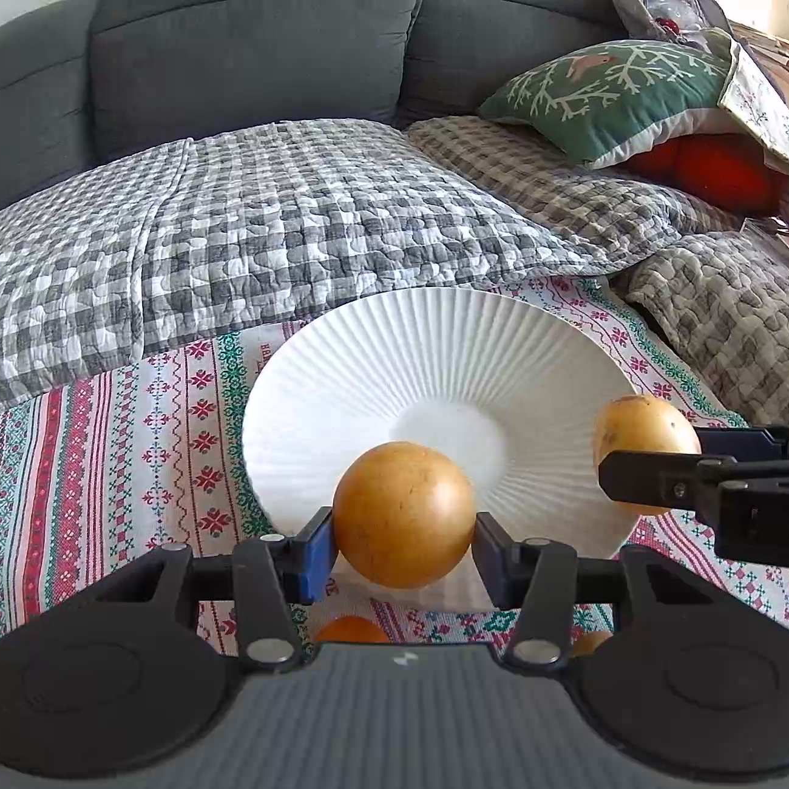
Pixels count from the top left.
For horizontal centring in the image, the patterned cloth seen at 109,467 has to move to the right.
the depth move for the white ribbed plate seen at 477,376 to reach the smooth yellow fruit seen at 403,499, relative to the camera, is closer
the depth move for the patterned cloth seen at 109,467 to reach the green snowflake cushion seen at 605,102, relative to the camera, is farther
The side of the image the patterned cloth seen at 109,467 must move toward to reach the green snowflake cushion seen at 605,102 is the right.
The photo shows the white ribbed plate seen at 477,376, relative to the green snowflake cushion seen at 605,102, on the left.
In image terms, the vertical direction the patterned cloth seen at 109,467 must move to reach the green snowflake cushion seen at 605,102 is up.
